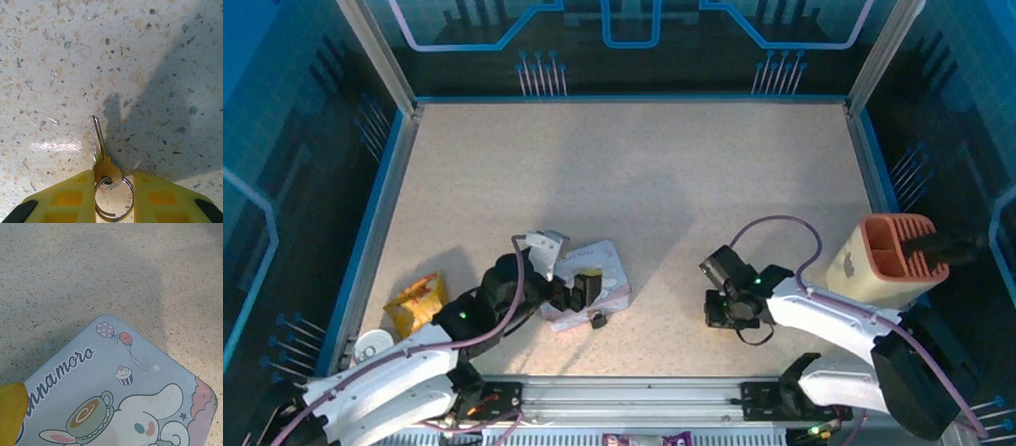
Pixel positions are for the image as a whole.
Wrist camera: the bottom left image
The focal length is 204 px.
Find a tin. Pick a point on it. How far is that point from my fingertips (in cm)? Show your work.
Where the fingertips would meet: at (127, 395), depth ≈ 9.3 cm
Tin: at (129, 388), depth ≈ 15.6 cm
Ahead = object depth − fingertip depth = 15.6 − 9.3 = 6.3 cm
Right of the fingertips ≈ 0.3 cm
Down from the fingertips ≈ 1.8 cm
Total distance = √(ahead² + right² + down²) = √(6.3² + 0.3² + 1.8²) = 6.6 cm
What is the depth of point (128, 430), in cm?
13.8
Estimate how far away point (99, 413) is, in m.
0.140
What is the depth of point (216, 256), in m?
0.469
